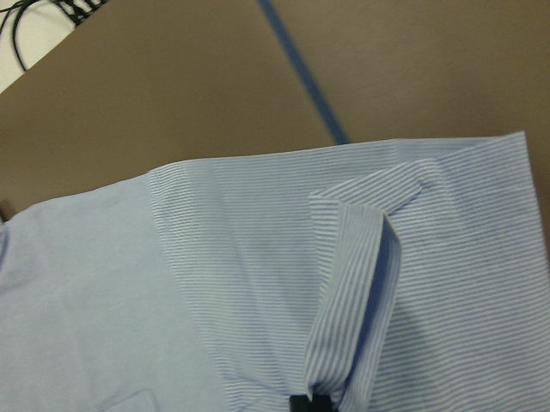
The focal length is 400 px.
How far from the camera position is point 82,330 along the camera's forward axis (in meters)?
0.354

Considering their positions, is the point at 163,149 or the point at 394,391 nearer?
the point at 394,391

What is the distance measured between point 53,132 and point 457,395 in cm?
40.9

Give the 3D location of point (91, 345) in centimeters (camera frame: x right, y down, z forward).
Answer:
(-16.2, 12.4, 34.9)

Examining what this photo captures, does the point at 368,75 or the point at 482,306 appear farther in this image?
the point at 368,75

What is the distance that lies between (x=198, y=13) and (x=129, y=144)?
131mm

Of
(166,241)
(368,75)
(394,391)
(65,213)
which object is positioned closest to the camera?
(394,391)

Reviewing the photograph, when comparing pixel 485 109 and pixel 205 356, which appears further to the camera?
pixel 205 356

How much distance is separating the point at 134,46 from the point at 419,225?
29.8 cm

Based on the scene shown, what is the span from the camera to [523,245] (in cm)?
24.2

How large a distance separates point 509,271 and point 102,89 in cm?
36.8

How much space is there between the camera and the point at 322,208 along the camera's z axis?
0.274 m

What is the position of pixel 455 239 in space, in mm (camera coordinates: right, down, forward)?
(113, 22, 251)

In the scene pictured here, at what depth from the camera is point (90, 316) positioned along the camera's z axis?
1.157ft

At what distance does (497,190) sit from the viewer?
250 millimetres

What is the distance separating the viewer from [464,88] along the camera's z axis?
0.264m

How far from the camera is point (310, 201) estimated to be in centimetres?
28.3

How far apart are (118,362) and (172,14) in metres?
0.310

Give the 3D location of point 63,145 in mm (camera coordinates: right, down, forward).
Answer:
(-209, -58, 389)

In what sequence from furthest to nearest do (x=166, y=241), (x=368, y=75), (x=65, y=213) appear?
(x=65, y=213)
(x=166, y=241)
(x=368, y=75)

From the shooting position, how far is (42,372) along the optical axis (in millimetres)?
365

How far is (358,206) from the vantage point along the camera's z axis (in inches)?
10.61

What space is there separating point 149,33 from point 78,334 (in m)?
0.281
